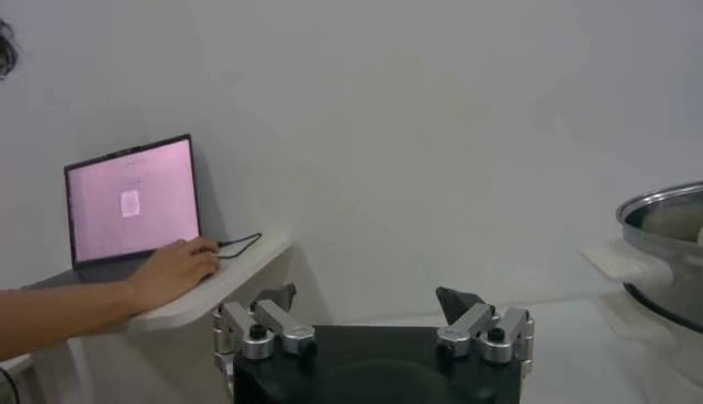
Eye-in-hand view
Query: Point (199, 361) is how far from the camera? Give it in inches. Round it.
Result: 35 in
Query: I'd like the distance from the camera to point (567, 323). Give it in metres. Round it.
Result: 0.57 m
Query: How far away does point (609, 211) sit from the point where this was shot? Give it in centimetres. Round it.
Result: 62 cm
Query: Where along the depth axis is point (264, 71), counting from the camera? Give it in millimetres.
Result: 738 mm
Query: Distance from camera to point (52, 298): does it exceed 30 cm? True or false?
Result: True
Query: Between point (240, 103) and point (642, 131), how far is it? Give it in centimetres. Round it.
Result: 74 cm
